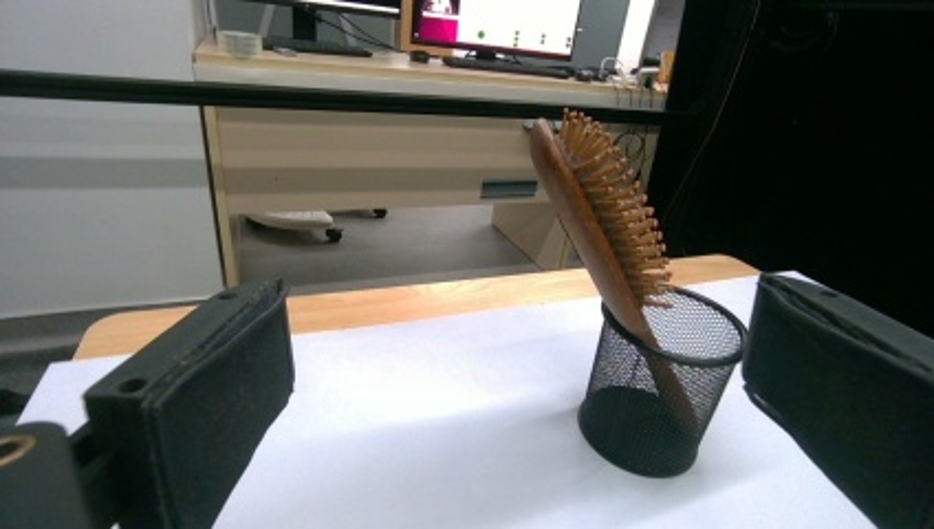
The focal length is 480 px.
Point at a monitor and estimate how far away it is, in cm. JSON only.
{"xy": [527, 27], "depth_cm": 170.1}
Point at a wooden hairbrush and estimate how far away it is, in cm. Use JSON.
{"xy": [582, 166], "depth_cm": 23.0}
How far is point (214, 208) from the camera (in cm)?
128.8
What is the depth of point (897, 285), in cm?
118.0
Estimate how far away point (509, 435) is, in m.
0.33
